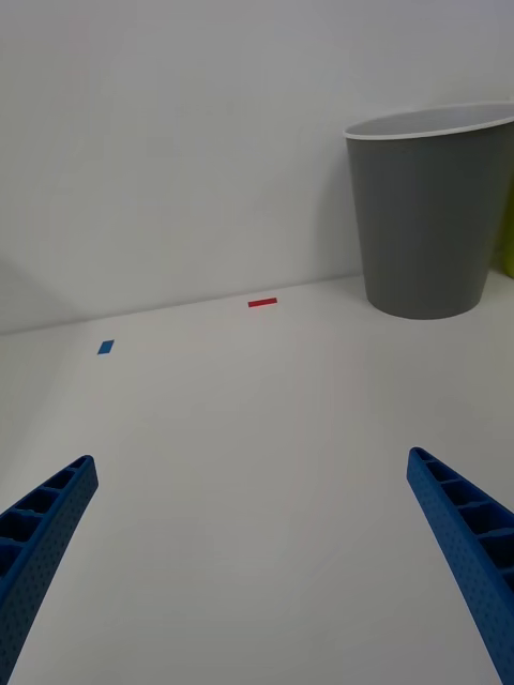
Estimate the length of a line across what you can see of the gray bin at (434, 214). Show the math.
Physical size ≈ 28.0 cm
Opposite edges: (427, 109), (455, 316)
Size in pixels = √((455 - 427)² + (316 - 109)²) = 209 px
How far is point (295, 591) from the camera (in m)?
0.280
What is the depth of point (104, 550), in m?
0.325
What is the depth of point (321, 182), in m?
0.612
